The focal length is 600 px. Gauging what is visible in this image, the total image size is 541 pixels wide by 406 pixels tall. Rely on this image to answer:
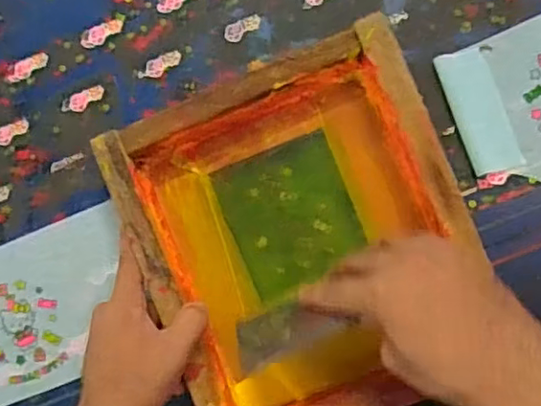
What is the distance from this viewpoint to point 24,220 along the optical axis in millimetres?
536

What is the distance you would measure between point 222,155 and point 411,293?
0.24 meters

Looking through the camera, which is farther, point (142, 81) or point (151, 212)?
point (142, 81)

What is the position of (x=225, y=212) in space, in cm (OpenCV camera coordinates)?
(-3.9, 0.8, 51.7)

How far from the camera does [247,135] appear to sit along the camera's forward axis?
51.9cm

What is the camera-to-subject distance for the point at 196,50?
0.54 m

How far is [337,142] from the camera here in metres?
0.51

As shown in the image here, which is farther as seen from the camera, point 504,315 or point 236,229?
point 236,229

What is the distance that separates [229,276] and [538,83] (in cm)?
30.3

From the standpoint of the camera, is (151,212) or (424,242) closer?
(424,242)

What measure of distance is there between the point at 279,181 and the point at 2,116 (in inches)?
10.46

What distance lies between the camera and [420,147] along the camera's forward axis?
0.46m

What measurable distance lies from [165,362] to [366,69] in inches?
11.19

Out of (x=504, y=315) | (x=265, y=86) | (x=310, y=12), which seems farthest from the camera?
(x=310, y=12)

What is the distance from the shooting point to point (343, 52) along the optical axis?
483mm

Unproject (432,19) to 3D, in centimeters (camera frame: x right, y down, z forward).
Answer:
(13.7, -15.5, 52.3)

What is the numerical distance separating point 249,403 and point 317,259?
0.433 feet

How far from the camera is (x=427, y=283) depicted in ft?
1.13

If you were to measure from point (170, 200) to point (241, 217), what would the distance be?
0.06 metres

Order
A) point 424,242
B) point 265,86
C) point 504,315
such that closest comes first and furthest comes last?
point 504,315, point 424,242, point 265,86

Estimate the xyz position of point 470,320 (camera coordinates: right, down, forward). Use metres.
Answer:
(0.108, 0.064, 0.324)

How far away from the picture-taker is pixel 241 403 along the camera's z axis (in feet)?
1.60

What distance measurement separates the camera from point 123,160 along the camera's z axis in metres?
0.48
